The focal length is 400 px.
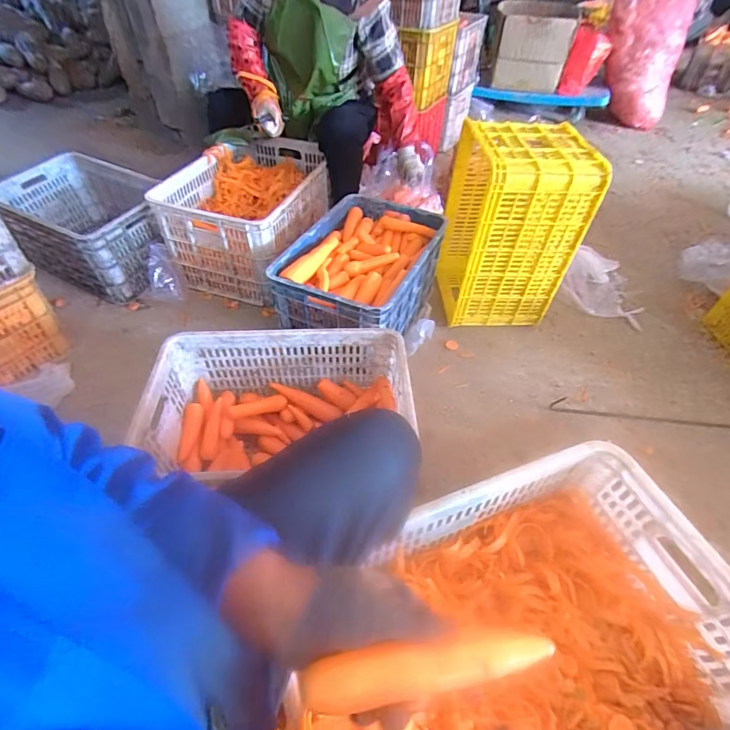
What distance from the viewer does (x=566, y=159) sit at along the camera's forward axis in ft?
3.34

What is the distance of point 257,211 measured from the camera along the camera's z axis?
58.94 inches

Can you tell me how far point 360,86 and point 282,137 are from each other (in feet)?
1.16

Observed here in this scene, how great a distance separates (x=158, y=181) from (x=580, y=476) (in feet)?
5.04

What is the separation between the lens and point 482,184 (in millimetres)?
1314

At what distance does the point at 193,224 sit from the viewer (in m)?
1.26

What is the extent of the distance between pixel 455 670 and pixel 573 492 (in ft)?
1.97

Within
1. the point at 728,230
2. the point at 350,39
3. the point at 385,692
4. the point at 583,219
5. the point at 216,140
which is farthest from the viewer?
the point at 728,230

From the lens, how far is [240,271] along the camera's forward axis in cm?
131.5

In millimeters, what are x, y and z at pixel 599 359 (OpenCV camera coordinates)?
(747, -17, 1296)

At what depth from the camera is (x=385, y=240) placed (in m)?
1.32

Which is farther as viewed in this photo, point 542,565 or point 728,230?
point 728,230

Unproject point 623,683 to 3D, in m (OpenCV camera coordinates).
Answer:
(0.391, 0.481, 0.613)

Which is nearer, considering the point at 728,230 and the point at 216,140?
the point at 216,140

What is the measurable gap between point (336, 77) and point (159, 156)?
1295 mm

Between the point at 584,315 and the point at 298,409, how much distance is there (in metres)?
1.06

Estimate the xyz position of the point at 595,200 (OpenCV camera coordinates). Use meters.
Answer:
(0.587, -0.420, 1.043)

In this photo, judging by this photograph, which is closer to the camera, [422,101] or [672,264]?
[672,264]

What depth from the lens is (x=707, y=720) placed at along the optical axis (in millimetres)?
612

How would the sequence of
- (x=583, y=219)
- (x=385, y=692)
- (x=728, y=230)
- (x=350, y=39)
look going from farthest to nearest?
1. (x=728, y=230)
2. (x=350, y=39)
3. (x=583, y=219)
4. (x=385, y=692)

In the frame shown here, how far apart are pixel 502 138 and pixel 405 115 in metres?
0.48

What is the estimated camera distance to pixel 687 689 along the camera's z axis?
2.042 ft

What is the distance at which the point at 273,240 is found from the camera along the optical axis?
1.22m
